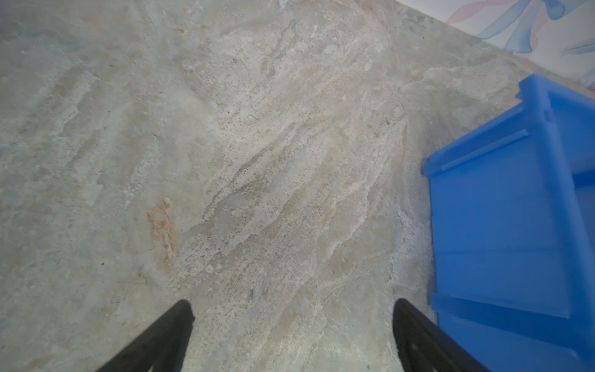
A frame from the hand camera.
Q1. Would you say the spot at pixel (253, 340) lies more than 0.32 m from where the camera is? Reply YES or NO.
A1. NO.

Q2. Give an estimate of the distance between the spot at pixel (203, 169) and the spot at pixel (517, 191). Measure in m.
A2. They're about 0.256 m apart.

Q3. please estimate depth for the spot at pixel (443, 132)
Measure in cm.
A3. 27.6 cm from the camera.

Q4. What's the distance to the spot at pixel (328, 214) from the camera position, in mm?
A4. Its depth is about 208 mm.

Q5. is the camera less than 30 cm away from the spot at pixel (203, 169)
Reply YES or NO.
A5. YES.

